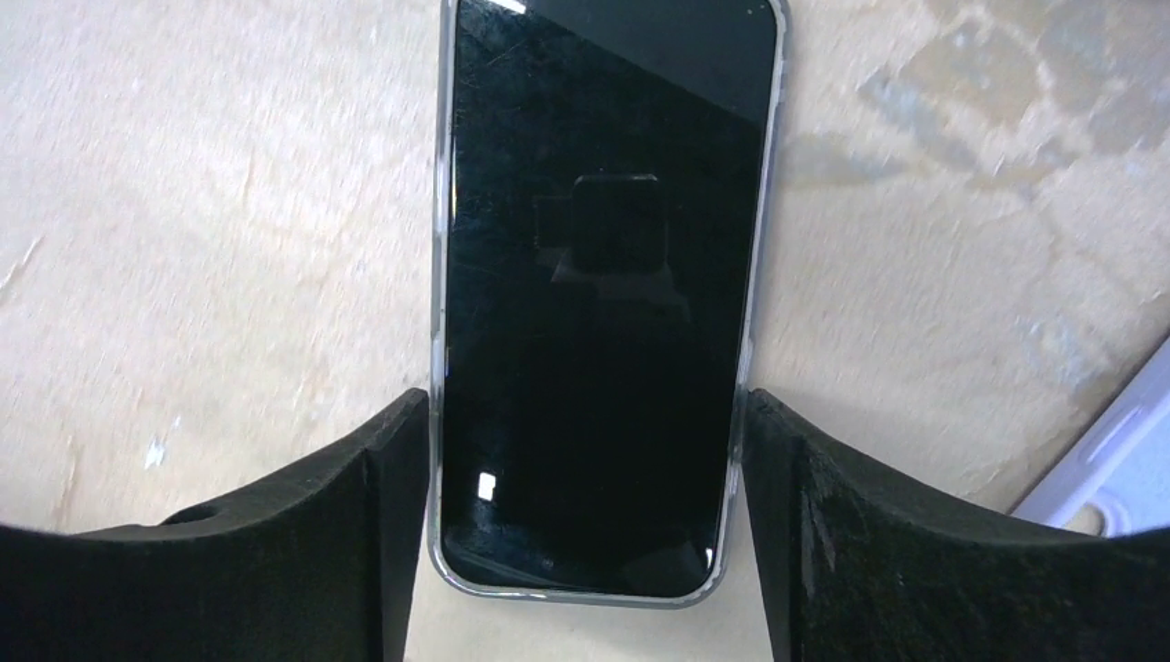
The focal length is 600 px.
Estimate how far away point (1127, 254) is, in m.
0.139
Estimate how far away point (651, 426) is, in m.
0.146
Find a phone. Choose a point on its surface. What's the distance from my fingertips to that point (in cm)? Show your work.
Where the fingertips would meet: pixel (589, 402), depth ≈ 15.0 cm
Phone: pixel (611, 95), depth ≈ 13.4 cm
Ahead = object depth − fingertip depth = 13.4 − 15.0 = -1.6 cm
Right of the fingertips ≈ 0.5 cm
Down from the fingertips ≈ -7.0 cm
Straight-line distance = √(ahead² + right² + down²) = √((-1.6)² + 0.5² + (-7.0)²) = 7.2 cm
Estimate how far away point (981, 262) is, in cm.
14.1
